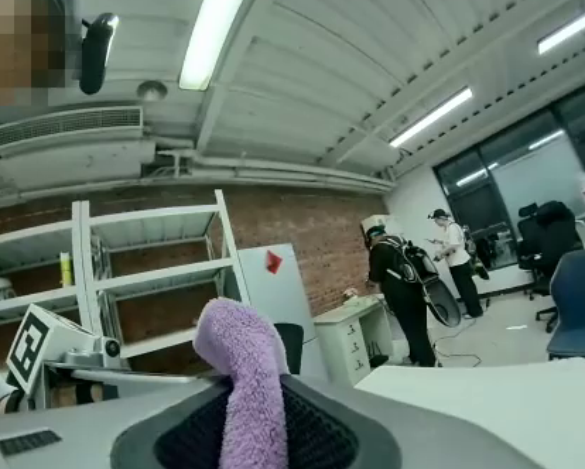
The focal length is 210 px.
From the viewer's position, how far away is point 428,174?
4044mm

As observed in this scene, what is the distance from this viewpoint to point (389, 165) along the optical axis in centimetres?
436.9

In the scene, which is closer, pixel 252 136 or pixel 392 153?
pixel 252 136

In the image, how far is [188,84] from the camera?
1179 millimetres

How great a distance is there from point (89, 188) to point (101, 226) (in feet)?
2.718

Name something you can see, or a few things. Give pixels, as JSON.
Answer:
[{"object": "cloth", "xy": [246, 464]}]

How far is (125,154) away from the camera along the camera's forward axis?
1509 mm

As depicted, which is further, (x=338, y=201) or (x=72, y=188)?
(x=338, y=201)

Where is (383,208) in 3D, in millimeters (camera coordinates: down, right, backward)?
(-584, 1937, -4507)

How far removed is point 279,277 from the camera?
167.3 centimetres

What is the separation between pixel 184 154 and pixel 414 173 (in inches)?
169.07

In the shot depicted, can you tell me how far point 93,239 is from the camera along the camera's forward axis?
1.411m

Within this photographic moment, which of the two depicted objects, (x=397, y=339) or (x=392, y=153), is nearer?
(x=397, y=339)

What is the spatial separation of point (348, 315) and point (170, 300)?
5.710 ft

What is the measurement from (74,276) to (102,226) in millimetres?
392

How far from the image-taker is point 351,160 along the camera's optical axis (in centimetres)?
377.6

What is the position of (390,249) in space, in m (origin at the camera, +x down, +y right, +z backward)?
(0.116, 0.895, -1.894)

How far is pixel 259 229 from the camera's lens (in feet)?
8.304
